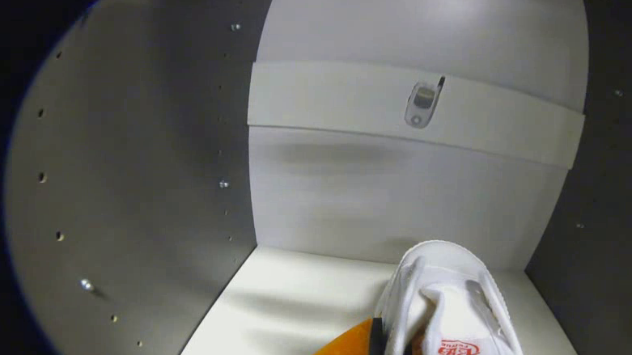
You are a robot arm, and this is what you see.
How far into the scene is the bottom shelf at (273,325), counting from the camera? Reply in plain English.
189 millimetres.
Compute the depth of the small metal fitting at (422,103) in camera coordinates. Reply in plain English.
Looks like 208 millimetres.
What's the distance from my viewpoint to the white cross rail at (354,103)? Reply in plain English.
Approximately 223 millimetres.
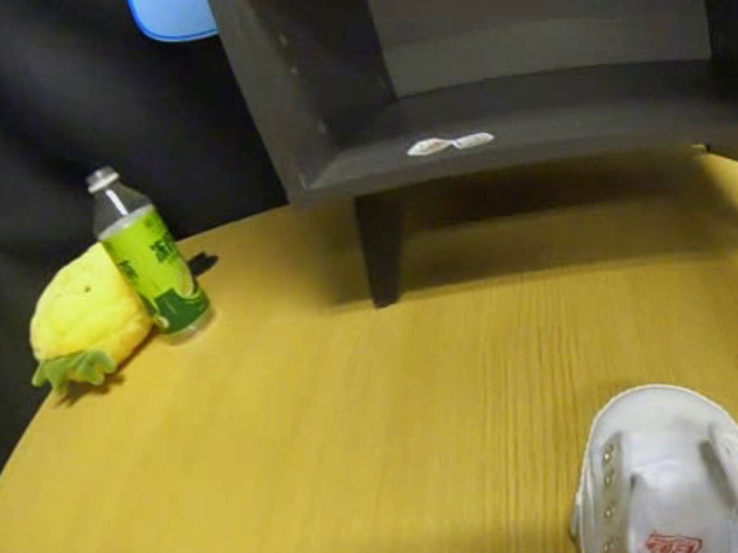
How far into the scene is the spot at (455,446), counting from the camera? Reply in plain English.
285 millimetres.
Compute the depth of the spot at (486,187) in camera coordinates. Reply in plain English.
Looks like 585 millimetres.
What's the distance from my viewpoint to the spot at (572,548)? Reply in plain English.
Approximately 202 millimetres.
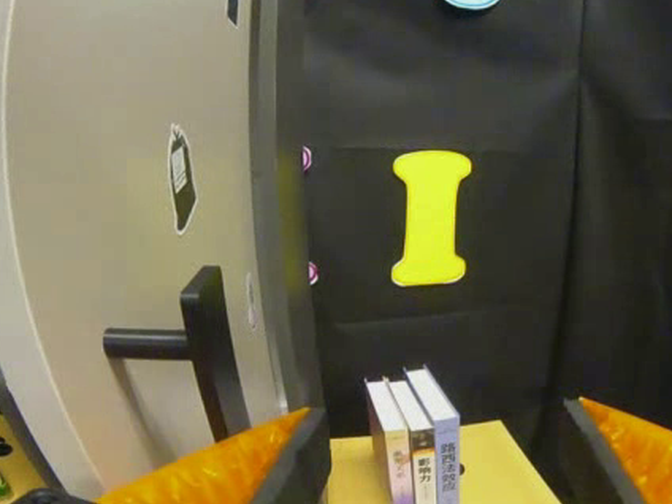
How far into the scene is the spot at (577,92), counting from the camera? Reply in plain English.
927 millimetres.
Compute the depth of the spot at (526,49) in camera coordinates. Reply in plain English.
Looks like 895 millimetres.
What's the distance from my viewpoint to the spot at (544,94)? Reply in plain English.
Approximately 923 millimetres.
